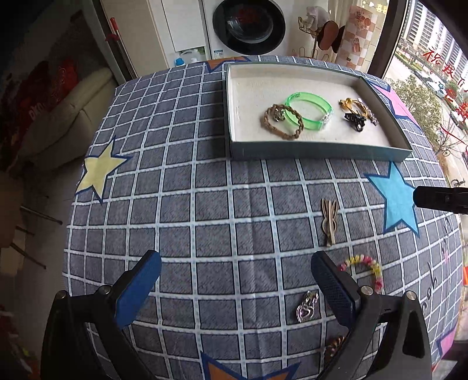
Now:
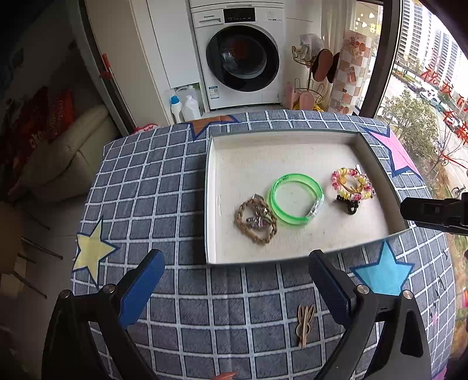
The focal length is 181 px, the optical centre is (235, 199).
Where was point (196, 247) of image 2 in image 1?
[216, 145]
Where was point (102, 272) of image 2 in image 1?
[109, 185]
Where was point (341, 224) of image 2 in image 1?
[350, 137]
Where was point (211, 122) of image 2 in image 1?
[225, 60]
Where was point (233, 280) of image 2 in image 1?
[254, 170]
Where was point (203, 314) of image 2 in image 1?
[222, 206]
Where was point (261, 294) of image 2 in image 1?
[284, 184]
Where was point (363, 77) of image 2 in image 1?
[367, 49]
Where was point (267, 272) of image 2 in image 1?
[287, 164]
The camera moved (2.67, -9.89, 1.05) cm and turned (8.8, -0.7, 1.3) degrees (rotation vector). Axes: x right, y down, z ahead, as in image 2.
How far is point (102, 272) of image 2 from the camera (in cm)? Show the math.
Match in image 1: (109, 185)
Lens distortion: too large to triangulate
Estimated depth: about 21.1 cm
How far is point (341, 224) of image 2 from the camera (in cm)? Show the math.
Match in image 1: (350, 137)
Lens distortion: too large to triangulate
Estimated depth: about 22.1 cm
